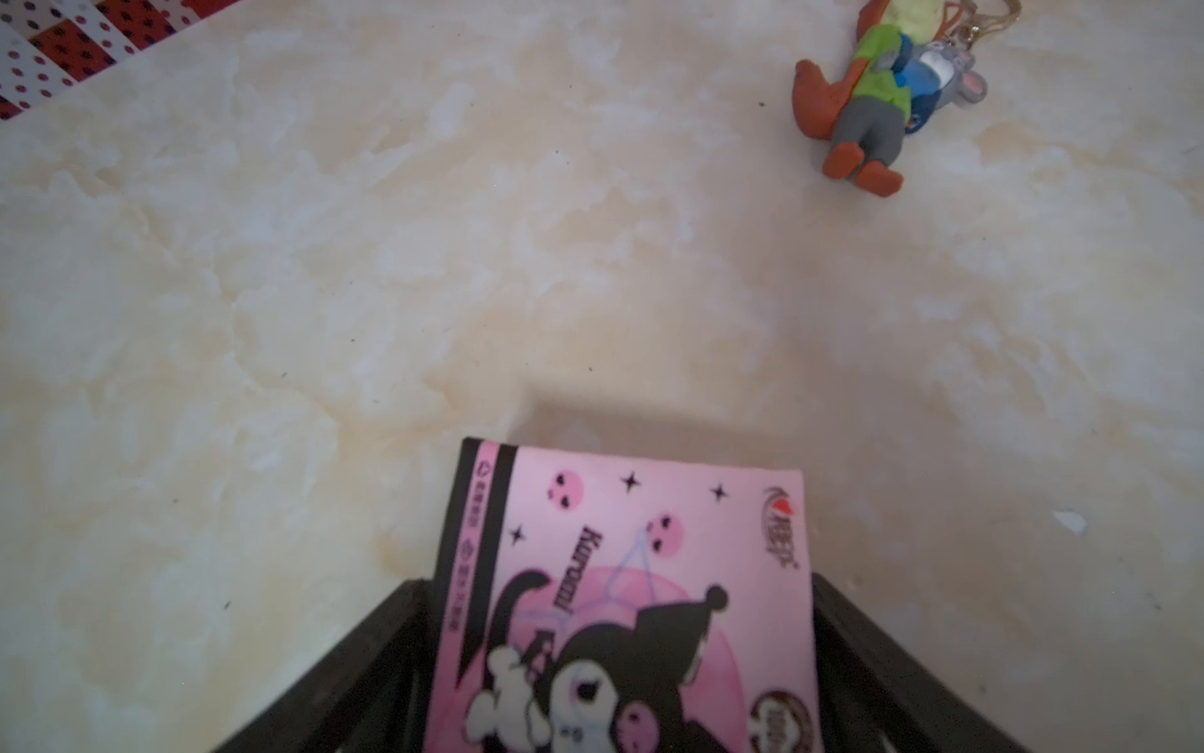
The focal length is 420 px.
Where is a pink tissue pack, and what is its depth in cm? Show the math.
Position in the image: (621, 605)
Edges: (433, 595), (811, 599)
Size in the image = √((811 - 433)² + (599 - 595)²) = 378 px
Physical size ≈ 6.7 cm
Depth = focal length · physical size / size in the image = 420 · 6.7 / 378 = 7.4 cm
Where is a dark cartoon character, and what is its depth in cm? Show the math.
Position in the image: (604, 696)
Edges: (487, 661), (699, 665)
Size in the image = √((699 - 487)² + (665 - 661)²) = 212 px
Physical size ≈ 3.5 cm
Depth = focal length · physical size / size in the image = 420 · 3.5 / 212 = 6.9 cm
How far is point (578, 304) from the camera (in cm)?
12.8
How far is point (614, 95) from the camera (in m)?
0.154
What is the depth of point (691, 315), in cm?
12.5
